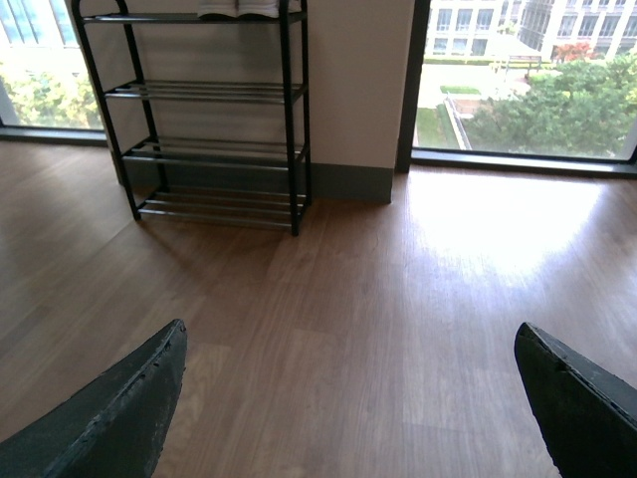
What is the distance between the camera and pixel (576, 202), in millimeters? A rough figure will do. 1265 mm
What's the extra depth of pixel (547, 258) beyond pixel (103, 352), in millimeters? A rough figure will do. 256 mm
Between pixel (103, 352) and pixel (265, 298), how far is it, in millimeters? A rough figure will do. 330 mm
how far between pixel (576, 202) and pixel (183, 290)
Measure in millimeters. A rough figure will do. 1218 mm
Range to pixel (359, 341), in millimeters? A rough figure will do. 769 mm
